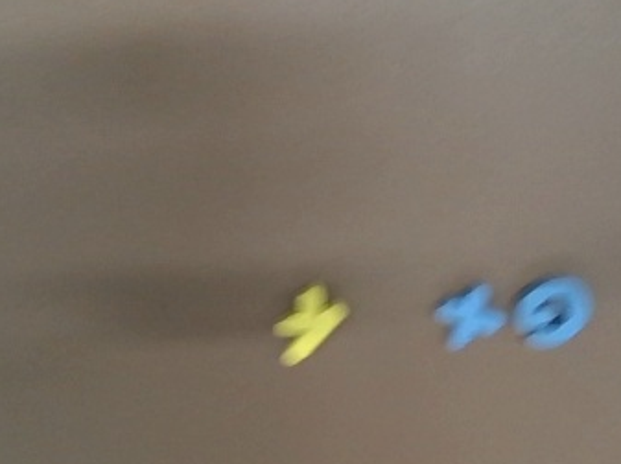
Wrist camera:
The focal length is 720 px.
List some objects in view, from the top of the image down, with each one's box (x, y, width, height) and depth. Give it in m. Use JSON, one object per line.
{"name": "blue round object", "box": [512, 276, 81, 74], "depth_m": 0.331}
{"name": "blue letter x", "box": [435, 284, 72, 68], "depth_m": 0.332}

